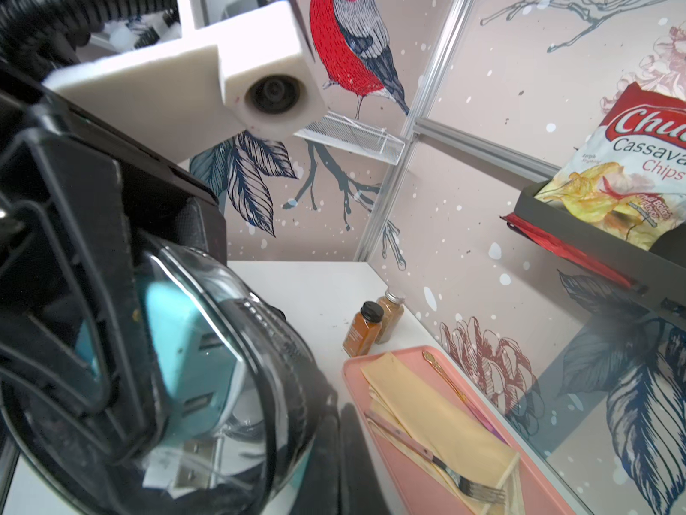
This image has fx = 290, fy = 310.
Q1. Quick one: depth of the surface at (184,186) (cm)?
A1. 12.5 centimeters

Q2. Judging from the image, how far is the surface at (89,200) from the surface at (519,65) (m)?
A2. 0.779 meters

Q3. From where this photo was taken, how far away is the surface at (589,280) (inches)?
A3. 20.6 inches

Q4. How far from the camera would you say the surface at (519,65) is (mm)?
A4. 608 millimeters

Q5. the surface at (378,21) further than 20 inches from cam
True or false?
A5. true

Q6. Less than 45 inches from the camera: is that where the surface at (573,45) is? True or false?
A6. true

